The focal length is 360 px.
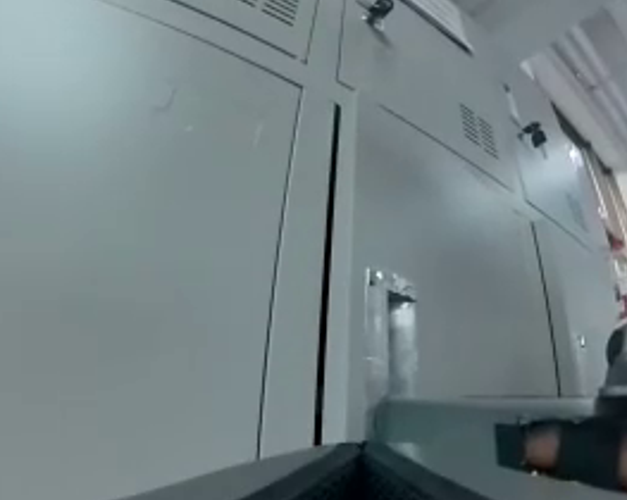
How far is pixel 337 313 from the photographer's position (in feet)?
0.679

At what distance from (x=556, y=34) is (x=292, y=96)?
1.687 metres

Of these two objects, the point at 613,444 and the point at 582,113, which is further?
the point at 582,113

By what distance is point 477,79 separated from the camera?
0.480 m

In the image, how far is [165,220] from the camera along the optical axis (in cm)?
17.8

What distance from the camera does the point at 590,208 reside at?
587 millimetres

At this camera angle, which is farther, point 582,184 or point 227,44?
point 582,184

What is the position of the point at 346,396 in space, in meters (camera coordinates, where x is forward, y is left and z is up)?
(0.184, -0.017, -0.079)

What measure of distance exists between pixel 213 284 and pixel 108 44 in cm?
16.5

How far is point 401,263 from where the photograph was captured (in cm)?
25.0

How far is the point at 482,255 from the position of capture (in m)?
0.309

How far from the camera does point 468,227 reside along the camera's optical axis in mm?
313

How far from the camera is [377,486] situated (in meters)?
0.089

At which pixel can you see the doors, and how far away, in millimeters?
(442,229), 290 millimeters

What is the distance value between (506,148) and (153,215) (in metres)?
0.447

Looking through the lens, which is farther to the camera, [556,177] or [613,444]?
[556,177]

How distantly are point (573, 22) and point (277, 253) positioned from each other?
1.784 meters

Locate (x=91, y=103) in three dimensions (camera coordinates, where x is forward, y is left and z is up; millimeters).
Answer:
(178, 121, 80)
